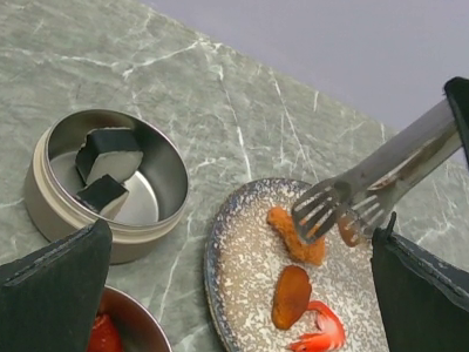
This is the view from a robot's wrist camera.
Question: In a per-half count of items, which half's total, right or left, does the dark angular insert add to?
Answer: Left

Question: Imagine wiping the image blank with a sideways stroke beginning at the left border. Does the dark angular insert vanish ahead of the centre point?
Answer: Yes

